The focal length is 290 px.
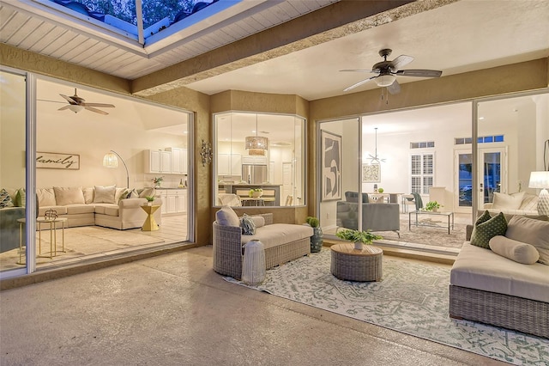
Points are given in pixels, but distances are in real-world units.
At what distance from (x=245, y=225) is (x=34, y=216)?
2639 mm

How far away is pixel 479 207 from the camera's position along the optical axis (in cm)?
495

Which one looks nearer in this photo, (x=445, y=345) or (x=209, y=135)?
(x=445, y=345)

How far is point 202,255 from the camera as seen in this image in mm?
4961

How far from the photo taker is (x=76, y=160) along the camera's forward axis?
8469mm

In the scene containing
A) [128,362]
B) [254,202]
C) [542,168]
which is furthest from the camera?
[254,202]

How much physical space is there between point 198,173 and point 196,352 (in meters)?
3.83

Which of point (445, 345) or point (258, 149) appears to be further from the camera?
point (258, 149)

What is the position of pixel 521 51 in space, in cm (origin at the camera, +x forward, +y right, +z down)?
(382, 321, -171)

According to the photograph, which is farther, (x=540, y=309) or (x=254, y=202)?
(x=254, y=202)

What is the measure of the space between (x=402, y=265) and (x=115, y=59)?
4930 millimetres

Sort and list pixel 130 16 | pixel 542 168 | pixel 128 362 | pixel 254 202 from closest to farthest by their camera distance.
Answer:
pixel 128 362 < pixel 130 16 < pixel 542 168 < pixel 254 202

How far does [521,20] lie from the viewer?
10.1 ft

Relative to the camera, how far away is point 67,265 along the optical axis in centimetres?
395

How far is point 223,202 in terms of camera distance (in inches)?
236

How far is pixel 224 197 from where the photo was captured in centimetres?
604

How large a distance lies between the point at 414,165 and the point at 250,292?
30.7 ft

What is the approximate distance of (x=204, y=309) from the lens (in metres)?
2.84

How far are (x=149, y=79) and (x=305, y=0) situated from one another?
273 centimetres

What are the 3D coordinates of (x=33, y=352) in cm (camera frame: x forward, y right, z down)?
(212, -174, 123)

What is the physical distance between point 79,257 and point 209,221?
7.23ft

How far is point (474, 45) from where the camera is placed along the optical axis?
3.65 meters

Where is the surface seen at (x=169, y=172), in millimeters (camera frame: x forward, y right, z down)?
(10523, -3766, -384)
